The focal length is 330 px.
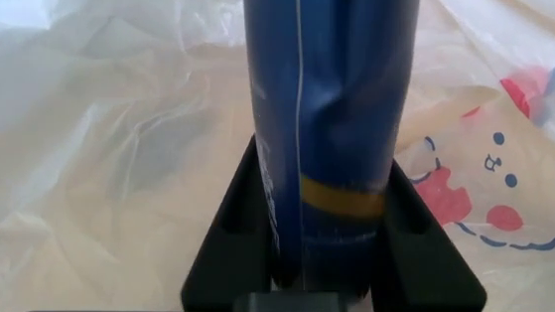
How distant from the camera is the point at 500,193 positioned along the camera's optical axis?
0.165m

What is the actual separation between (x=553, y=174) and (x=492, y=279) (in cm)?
6.2

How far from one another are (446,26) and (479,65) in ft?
0.086

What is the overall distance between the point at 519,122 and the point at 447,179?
4.5cm

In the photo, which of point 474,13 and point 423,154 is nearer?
point 474,13

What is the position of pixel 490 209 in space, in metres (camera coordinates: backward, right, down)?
(-0.164, 0.112, 0.028)

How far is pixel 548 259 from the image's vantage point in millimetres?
143

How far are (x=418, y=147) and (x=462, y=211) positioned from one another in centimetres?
4.1

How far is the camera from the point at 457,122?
0.175 metres

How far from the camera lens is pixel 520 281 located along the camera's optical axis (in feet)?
0.452

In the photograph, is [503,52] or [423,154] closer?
[503,52]

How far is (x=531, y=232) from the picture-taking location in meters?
0.155

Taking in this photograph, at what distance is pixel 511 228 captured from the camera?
15.8 cm

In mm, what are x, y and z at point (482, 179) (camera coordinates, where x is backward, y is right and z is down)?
(-169, 111, 13)

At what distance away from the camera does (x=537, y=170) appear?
159 millimetres

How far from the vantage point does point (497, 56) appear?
0.144 metres
